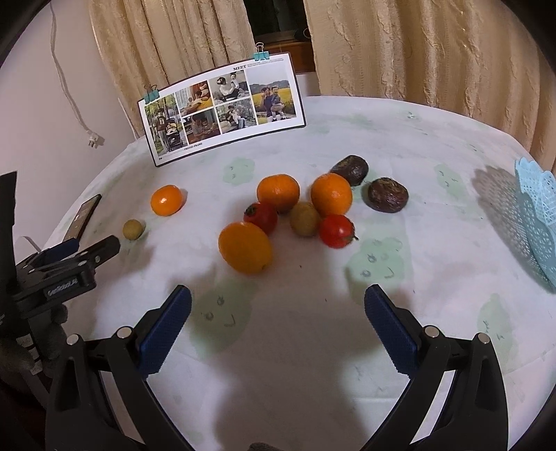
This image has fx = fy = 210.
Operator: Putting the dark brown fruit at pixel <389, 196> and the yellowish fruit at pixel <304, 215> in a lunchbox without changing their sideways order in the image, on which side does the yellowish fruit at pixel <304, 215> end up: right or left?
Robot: left
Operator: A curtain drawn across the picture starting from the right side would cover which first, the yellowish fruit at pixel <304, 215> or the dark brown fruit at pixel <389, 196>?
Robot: the dark brown fruit
